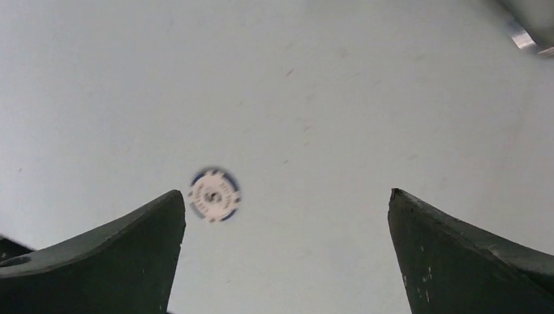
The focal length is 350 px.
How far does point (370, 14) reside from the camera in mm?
224

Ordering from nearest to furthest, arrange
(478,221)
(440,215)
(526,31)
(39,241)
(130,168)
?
(440,215)
(526,31)
(478,221)
(130,168)
(39,241)

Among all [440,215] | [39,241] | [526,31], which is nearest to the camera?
[440,215]

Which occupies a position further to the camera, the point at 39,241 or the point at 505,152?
the point at 39,241

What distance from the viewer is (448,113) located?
0.22 meters

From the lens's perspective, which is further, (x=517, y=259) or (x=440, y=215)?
(x=440, y=215)

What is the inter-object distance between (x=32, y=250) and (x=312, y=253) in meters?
0.26

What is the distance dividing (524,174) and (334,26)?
156mm

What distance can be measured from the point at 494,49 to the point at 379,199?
11.9 cm

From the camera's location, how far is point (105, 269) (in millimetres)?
84

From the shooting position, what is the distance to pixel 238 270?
276 mm

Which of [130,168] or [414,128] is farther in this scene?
[130,168]

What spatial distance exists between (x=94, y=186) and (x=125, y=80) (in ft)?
0.30

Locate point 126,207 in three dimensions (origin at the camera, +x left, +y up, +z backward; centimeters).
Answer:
(12.3, -4.1, -28.9)

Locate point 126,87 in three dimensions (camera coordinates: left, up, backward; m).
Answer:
(0.116, 0.054, -0.271)

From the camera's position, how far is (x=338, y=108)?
238 mm

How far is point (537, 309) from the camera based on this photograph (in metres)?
0.06

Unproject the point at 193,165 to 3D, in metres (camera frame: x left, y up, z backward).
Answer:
(0.064, -0.006, -0.269)

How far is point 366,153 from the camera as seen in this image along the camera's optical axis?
0.24 m

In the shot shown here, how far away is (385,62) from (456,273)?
16.8 centimetres

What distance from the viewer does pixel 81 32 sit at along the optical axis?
272 mm

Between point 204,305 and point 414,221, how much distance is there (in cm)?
22.4

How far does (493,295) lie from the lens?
72 millimetres
